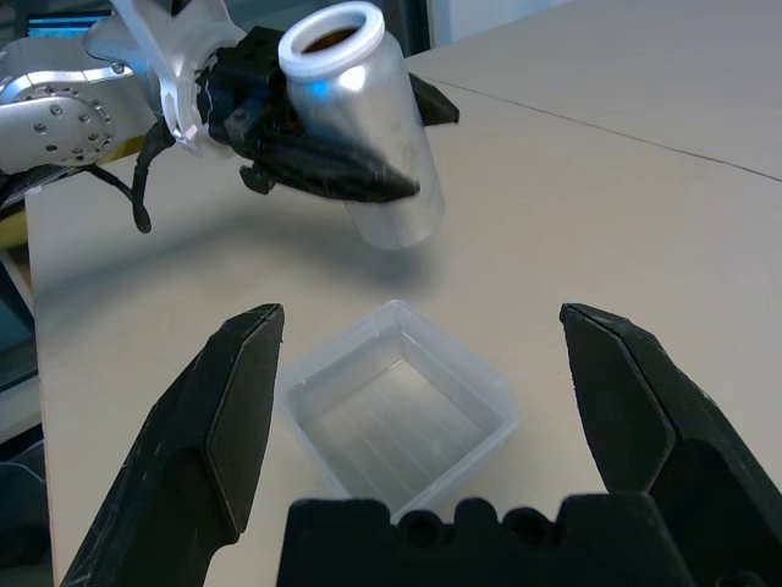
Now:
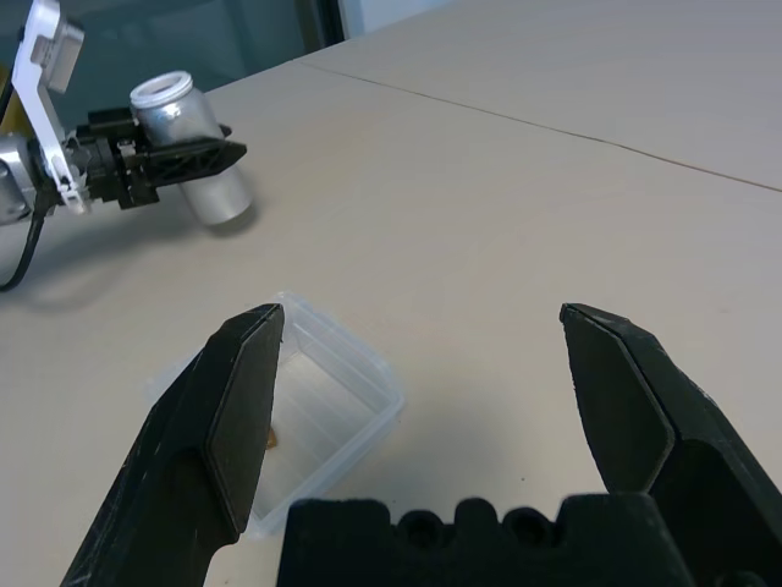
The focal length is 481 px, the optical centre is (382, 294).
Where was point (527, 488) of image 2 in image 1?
hidden
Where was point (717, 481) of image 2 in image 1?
on the gripper
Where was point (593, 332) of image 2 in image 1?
on the gripper
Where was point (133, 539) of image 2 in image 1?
on the gripper
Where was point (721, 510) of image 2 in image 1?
on the gripper
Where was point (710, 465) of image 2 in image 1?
on the gripper
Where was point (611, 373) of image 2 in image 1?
on the gripper
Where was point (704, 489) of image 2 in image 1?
on the gripper
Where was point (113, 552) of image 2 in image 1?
on the gripper
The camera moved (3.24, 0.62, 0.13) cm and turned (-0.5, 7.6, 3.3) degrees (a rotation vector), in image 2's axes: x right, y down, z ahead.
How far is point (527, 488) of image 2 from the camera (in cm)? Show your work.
In image 1: hidden, so can't triangulate
Estimated depth ≈ 24.0 cm
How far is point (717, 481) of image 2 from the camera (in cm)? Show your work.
In image 1: it moves with the camera, so can't triangulate
Estimated depth ≈ 7.1 cm
